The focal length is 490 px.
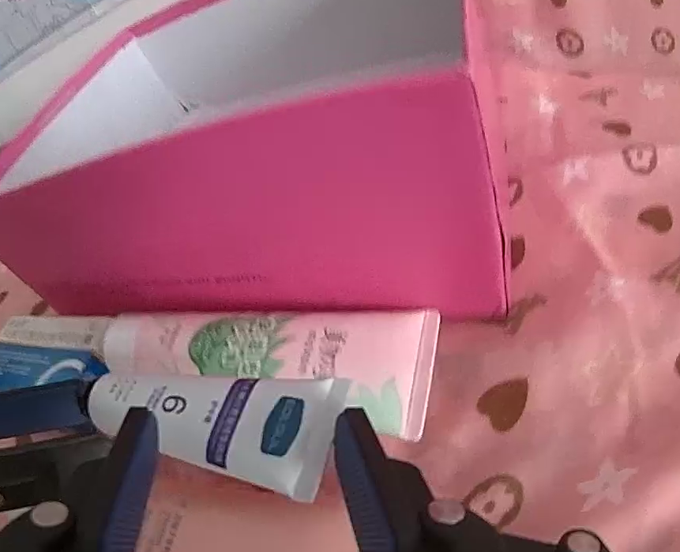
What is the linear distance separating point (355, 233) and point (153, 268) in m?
0.104

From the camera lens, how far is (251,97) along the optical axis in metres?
0.402

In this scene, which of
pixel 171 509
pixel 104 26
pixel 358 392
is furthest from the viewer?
pixel 104 26

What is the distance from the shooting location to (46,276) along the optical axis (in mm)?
255

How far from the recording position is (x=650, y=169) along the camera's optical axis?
0.671 ft

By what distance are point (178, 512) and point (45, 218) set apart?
15.1cm

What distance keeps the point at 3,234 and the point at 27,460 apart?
0.581ft

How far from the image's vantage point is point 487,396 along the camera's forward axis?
16.6 centimetres

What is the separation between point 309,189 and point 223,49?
281 mm

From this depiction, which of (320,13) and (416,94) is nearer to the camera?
(416,94)

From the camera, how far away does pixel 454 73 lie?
11.3 cm

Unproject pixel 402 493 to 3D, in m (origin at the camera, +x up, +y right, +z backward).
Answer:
(-0.041, 0.013, -0.086)

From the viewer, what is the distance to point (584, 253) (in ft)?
0.624

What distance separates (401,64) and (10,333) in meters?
0.332

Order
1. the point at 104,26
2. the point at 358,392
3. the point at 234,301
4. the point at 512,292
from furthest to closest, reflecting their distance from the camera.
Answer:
the point at 104,26 > the point at 234,301 > the point at 512,292 > the point at 358,392

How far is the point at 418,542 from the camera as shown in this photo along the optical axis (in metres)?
0.074

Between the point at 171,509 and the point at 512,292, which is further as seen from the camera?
the point at 512,292

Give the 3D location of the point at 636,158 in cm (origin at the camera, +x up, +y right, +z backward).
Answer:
(6.0, 15.4, -21.0)

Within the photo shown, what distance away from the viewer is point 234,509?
5.70 inches

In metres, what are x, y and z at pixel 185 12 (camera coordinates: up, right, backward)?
(0.219, -0.116, -0.345)

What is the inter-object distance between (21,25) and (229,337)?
19.61 inches

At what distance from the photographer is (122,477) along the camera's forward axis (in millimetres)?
82

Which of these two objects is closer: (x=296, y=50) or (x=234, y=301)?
(x=234, y=301)
